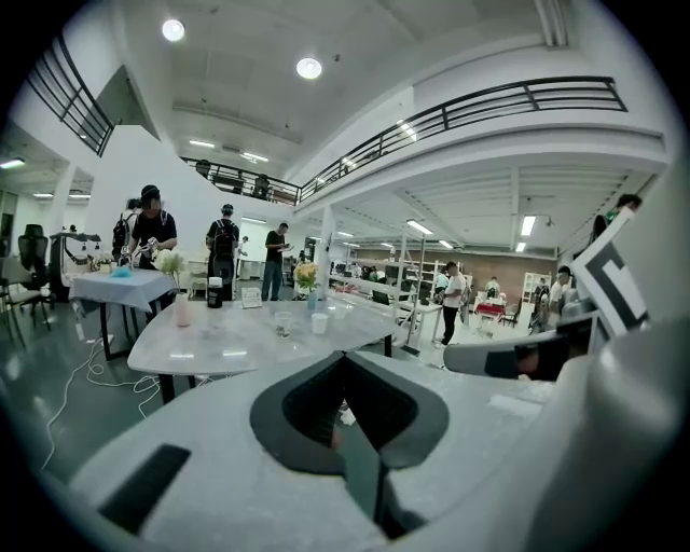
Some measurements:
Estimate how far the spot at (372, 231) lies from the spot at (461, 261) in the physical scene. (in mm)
3741 mm
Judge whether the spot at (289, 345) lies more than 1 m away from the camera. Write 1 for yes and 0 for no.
0
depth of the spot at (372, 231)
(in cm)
555.3 cm
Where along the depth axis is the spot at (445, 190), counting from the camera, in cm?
252.7 cm
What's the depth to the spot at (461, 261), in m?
5.567 m
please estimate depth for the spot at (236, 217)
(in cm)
332.2 cm
